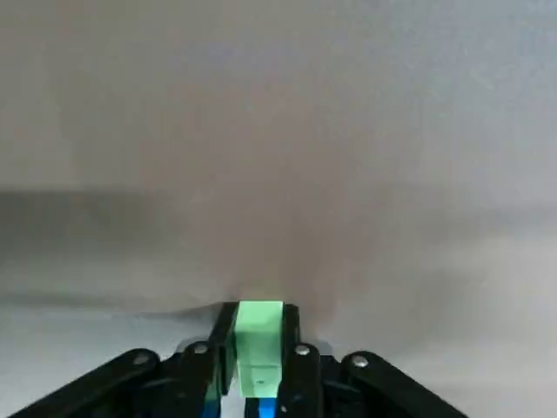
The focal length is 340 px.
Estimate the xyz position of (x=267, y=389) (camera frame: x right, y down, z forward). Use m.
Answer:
(-0.005, 0.078, 0.149)

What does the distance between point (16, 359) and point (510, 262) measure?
0.768 feet

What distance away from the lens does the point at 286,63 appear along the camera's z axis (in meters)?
0.11

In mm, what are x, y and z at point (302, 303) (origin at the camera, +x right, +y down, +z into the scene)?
(10, 40, 150)

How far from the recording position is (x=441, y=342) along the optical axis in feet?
0.52

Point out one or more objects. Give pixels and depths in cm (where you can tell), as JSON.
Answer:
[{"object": "green cube", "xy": [260, 345], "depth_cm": 13.9}, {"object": "blue cube", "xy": [262, 407]}]

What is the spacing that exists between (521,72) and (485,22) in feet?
0.07

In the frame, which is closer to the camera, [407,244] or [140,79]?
[140,79]

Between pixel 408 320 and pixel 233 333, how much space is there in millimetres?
80

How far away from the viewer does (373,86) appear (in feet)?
0.38

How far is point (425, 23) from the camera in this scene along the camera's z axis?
10.9cm

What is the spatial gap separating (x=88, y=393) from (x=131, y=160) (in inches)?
3.06

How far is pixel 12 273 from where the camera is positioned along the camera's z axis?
0.15 metres

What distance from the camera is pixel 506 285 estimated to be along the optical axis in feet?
0.48

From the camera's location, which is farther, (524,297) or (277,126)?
(524,297)

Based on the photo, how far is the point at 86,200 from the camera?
13.3cm

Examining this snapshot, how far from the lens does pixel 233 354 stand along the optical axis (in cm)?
13.2
